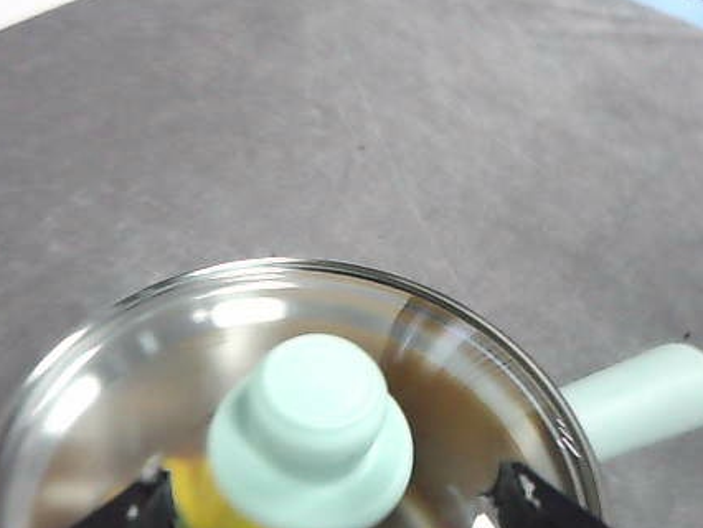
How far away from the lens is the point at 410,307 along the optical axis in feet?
0.787

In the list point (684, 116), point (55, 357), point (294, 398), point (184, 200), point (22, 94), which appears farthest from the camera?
point (684, 116)

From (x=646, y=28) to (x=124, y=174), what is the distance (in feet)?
1.610

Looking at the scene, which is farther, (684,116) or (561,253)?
(684,116)

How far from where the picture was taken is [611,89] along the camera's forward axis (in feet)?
2.042

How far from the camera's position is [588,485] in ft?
0.647

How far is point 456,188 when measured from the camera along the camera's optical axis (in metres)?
0.514

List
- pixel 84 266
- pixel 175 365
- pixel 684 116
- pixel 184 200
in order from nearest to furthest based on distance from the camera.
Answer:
1. pixel 175 365
2. pixel 84 266
3. pixel 184 200
4. pixel 684 116

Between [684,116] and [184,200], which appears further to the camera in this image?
[684,116]

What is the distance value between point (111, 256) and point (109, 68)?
0.648 feet

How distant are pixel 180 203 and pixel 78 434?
11.16 inches

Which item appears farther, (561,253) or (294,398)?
(561,253)

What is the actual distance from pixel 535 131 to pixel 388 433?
437mm

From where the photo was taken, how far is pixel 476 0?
0.708 metres

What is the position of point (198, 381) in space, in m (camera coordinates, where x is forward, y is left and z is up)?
(0.228, 0.047, -0.036)

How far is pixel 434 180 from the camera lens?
0.519m

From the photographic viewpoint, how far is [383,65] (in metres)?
0.614

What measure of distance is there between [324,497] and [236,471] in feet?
0.070

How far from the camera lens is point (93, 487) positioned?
204 millimetres

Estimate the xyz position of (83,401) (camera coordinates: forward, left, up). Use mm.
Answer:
(207, 75, -39)

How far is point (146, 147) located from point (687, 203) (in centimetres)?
37.3

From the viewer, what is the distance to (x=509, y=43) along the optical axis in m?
0.658

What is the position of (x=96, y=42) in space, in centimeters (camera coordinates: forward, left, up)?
(59.0, 19.7, 17.1)
